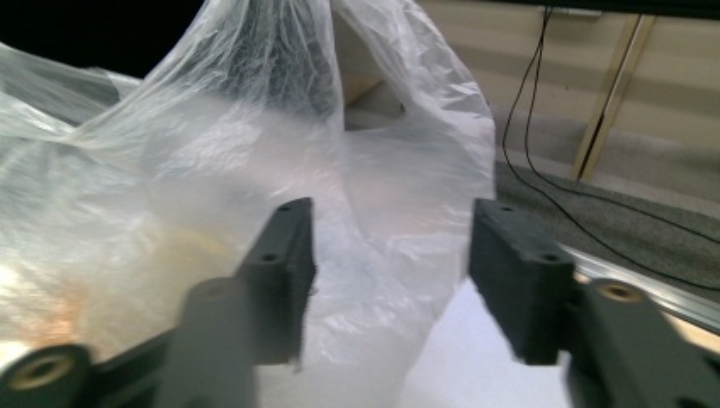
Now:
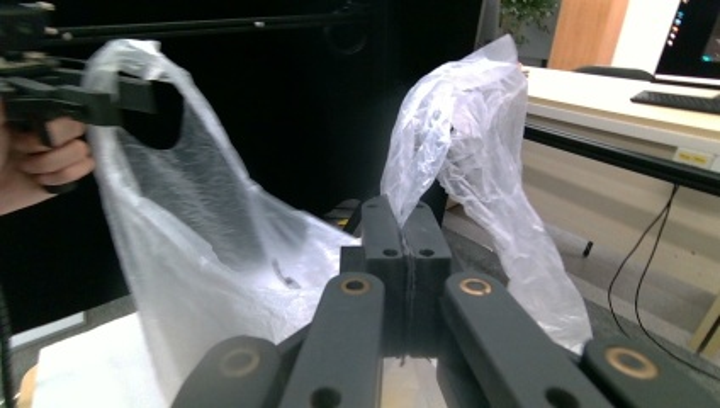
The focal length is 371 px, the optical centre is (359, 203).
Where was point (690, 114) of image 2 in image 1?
out of view
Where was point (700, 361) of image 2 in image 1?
[580, 185]
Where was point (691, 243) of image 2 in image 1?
[564, 79]
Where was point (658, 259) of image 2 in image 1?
[539, 103]
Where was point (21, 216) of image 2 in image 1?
out of view
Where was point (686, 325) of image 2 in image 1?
[568, 159]
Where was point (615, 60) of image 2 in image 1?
out of view
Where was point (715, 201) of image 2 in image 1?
[578, 30]
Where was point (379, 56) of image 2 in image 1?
out of view
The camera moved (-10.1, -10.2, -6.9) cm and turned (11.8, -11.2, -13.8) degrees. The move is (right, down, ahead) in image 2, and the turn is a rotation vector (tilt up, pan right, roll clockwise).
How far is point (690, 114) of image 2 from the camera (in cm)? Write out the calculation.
Same point in image 1: out of view, so can't triangulate
Depth by eye ≈ 117.3 cm
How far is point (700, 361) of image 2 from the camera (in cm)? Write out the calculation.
Same point in image 1: (580, 185)
Lens distortion: small
Without the rotation = (580, 185) rotated by (-11.8, 11.2, 13.8) degrees = (688, 338)
Disparity in y = 338 - 361 = -23 px
Pixels from centre = 338 - 203 = 135 px
Depth = (focal length * move down - pixels from centre * move ahead) / disparity = (371 * (-10.2) - 135 * (-6.9)) / (-23) = (-3784.2 - (-931.5)) / (-23) = -2852.7 / (-23) = 124.0 cm
